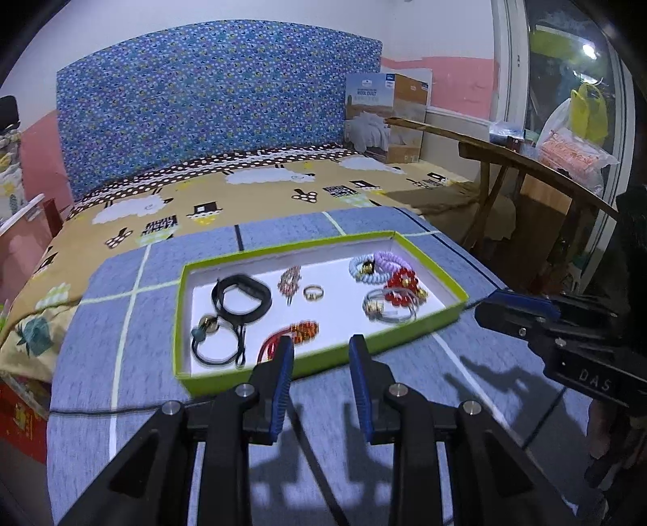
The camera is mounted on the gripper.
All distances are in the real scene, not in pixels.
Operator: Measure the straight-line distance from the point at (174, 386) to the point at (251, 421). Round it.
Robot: approx 15 centimetres
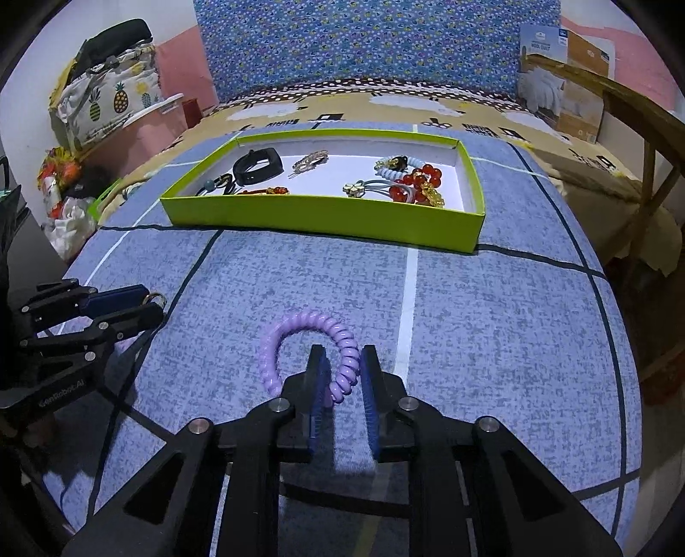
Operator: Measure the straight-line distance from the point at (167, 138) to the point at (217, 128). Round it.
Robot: approx 34 centimetres
